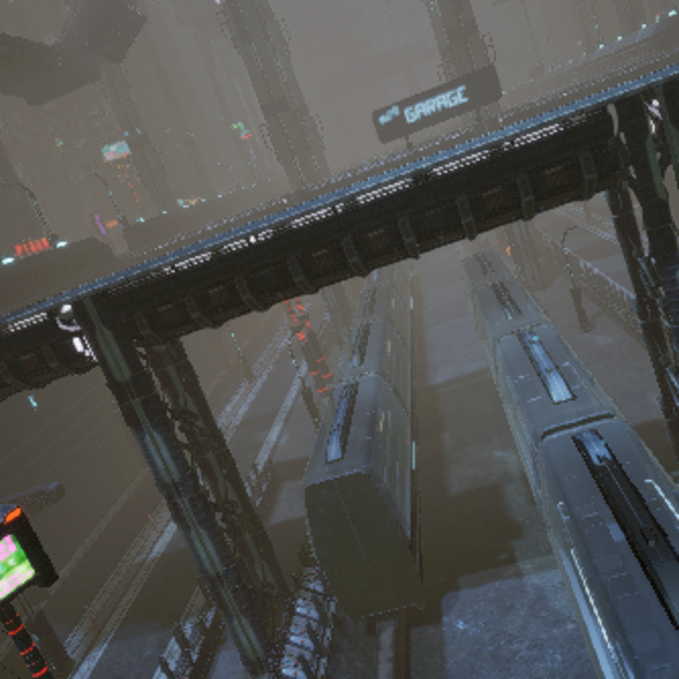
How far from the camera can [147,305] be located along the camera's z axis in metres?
16.2

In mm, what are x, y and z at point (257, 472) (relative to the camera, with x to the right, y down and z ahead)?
(-3897, 6325, 31064)

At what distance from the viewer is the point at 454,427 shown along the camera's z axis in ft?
106

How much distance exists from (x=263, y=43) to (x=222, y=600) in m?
44.7

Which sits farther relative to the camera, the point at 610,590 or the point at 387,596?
the point at 387,596

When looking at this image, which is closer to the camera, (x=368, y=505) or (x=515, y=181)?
(x=515, y=181)

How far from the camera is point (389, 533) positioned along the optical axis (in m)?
18.9

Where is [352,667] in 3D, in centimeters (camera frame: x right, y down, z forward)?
(40, 955, 1905)

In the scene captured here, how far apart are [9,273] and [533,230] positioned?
38.4 metres

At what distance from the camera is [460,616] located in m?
20.0

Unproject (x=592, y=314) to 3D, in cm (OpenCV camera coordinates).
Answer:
(1446, -147, 3702)

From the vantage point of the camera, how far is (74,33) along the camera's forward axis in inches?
1850

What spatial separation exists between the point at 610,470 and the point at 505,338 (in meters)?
11.2

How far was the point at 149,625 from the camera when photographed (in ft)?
77.7

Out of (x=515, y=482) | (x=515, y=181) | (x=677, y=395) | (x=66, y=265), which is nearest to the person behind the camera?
(x=515, y=181)

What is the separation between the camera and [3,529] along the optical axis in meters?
10.9

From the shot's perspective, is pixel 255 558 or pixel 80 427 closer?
pixel 255 558

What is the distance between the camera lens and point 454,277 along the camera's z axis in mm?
63087

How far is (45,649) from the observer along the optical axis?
22144 mm

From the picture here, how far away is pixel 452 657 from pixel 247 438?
21860mm

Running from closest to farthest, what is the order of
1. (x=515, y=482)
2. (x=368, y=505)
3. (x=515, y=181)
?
(x=515, y=181) < (x=368, y=505) < (x=515, y=482)

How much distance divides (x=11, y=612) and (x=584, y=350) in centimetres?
2796

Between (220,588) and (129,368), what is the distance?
22.2 ft
